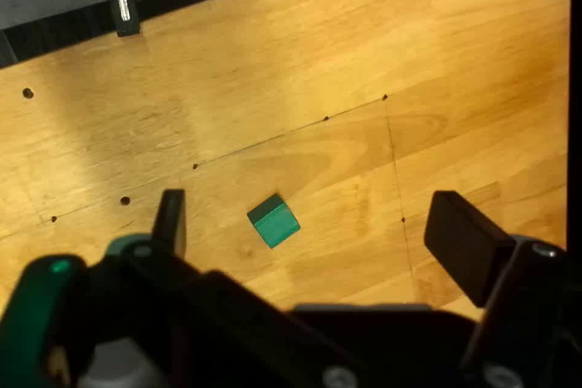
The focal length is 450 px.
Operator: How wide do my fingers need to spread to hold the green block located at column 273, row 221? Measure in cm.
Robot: around 4.0 centimetres
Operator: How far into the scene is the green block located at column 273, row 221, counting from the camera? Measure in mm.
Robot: around 466 millimetres
